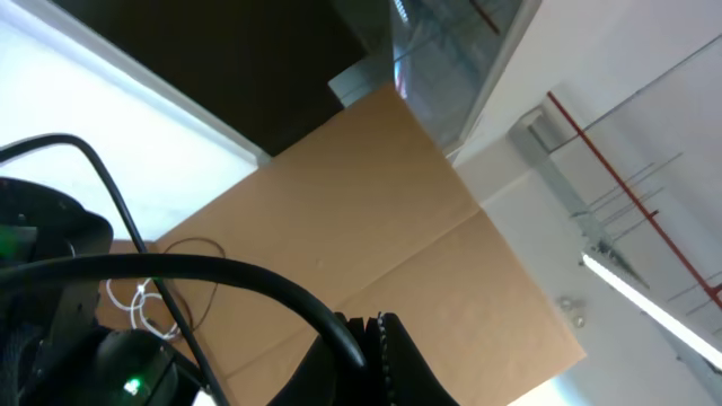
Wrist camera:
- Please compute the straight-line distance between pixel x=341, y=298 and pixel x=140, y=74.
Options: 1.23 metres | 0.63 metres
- 0.63 metres
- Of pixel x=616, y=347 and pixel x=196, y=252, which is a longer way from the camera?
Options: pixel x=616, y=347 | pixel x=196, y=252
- pixel x=616, y=347
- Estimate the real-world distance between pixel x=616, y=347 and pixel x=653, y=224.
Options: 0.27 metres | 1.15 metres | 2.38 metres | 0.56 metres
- 1.15 metres
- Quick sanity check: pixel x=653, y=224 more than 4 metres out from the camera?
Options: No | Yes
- No
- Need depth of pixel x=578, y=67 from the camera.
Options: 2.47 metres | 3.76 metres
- 2.47 metres
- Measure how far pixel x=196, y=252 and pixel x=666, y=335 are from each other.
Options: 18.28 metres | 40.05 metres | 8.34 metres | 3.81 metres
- 3.81 metres
